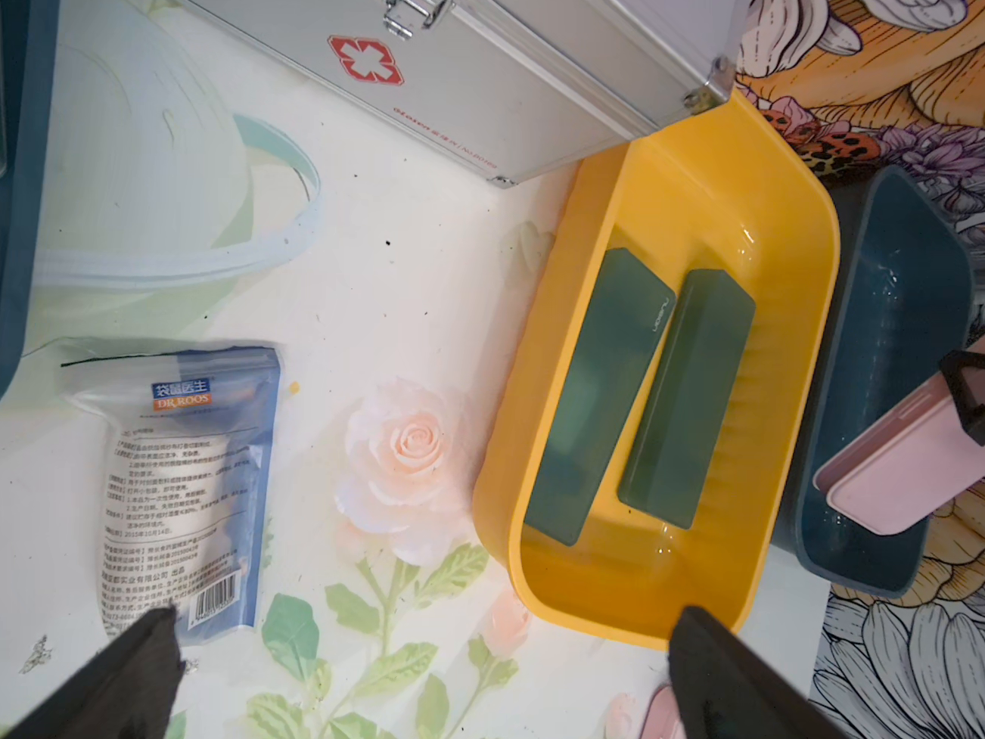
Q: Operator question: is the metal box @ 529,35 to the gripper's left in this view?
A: no
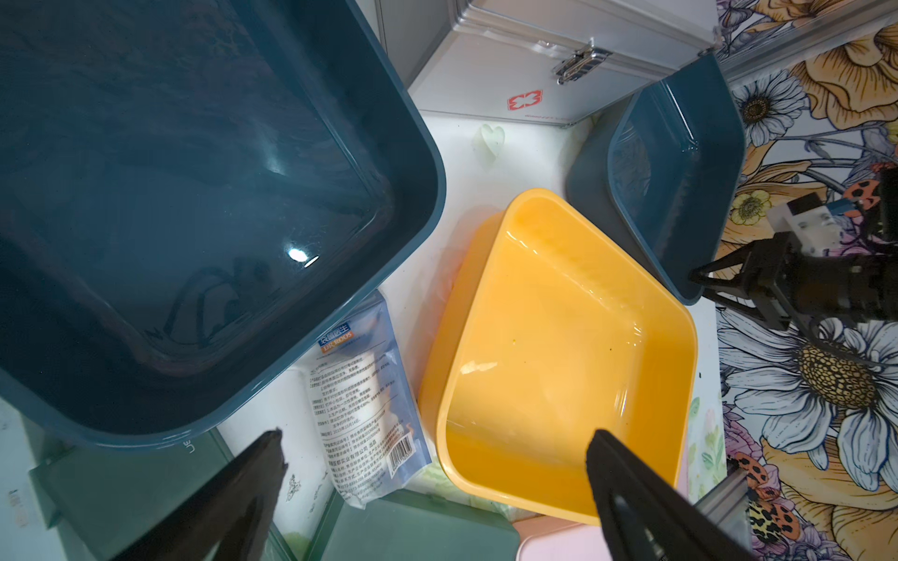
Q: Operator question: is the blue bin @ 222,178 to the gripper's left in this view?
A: yes
